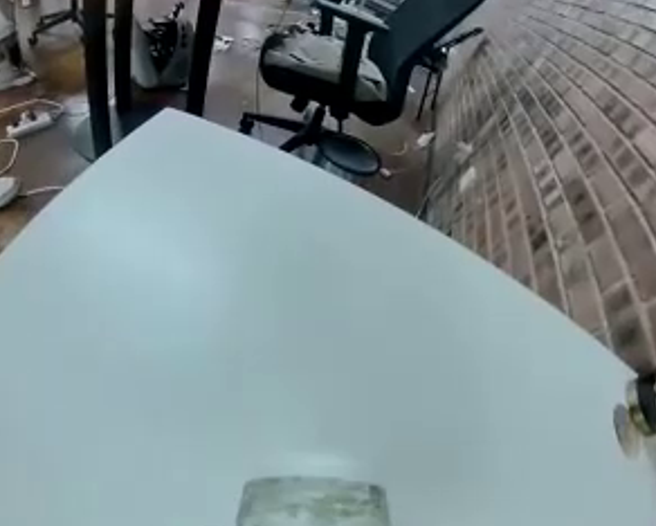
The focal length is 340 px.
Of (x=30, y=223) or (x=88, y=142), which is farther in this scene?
(x=88, y=142)

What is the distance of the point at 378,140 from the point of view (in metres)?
2.14

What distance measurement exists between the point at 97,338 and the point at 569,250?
0.77 metres

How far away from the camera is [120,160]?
224 mm

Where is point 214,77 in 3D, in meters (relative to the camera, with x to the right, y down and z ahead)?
(-0.693, -1.211, 2.111)

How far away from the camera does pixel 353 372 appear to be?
181mm

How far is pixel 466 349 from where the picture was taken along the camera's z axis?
225mm

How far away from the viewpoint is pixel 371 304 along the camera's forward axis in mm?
217

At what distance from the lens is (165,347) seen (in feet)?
0.50

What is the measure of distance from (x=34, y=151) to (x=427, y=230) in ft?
5.60

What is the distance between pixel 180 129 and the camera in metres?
0.26

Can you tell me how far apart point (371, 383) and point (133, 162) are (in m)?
0.22

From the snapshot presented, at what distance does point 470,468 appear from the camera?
0.552 ft

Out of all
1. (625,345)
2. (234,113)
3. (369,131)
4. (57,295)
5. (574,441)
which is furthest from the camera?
(369,131)

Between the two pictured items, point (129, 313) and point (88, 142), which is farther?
point (88, 142)

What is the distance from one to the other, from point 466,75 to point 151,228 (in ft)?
9.45

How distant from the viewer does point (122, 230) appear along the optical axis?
0.616 feet

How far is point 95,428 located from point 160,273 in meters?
0.09

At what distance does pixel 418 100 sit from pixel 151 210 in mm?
3204

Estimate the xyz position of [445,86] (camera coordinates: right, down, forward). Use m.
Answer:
(1.045, -1.637, 3.036)

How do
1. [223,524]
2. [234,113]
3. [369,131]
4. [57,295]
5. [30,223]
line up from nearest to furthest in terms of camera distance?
1. [223,524]
2. [57,295]
3. [30,223]
4. [234,113]
5. [369,131]

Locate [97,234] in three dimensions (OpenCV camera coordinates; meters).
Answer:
(-0.133, -0.023, 0.180)
